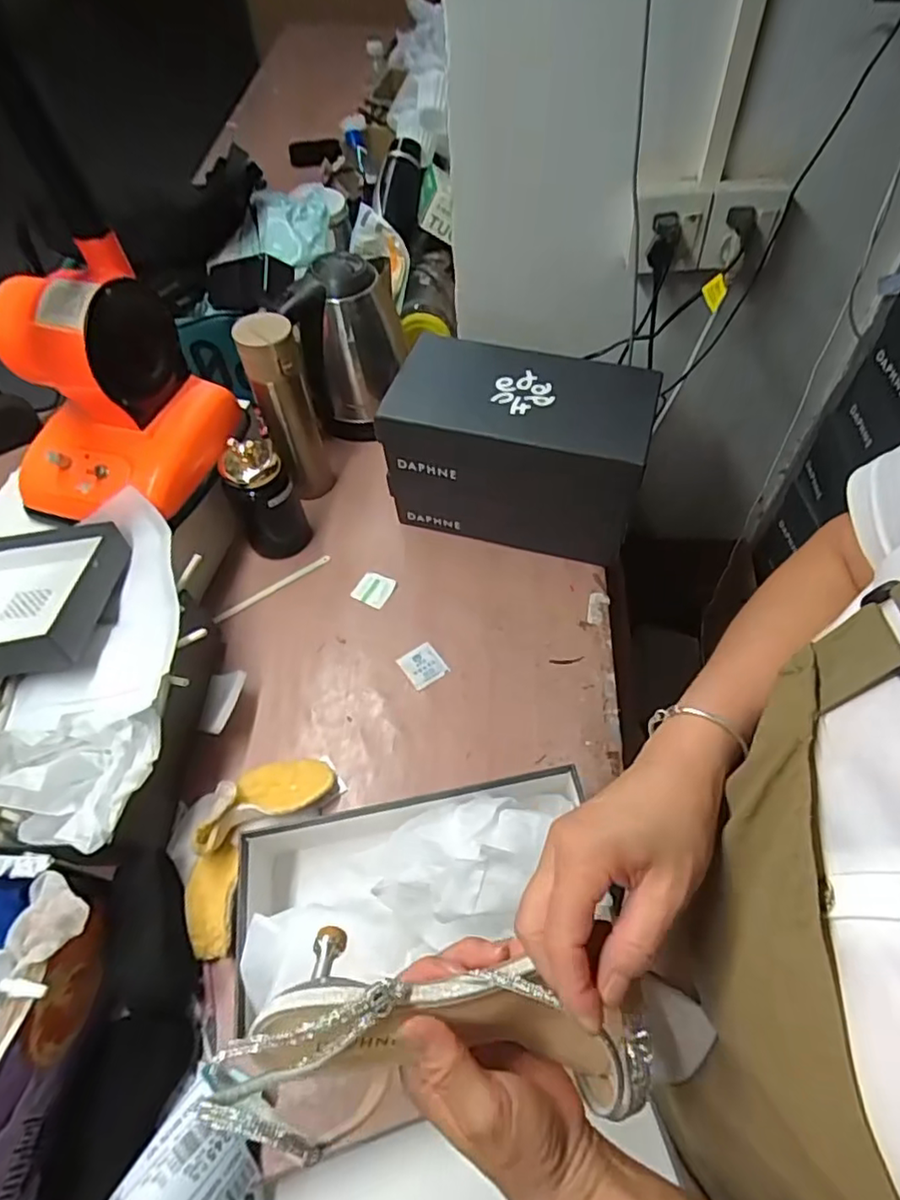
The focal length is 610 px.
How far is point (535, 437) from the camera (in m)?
0.682
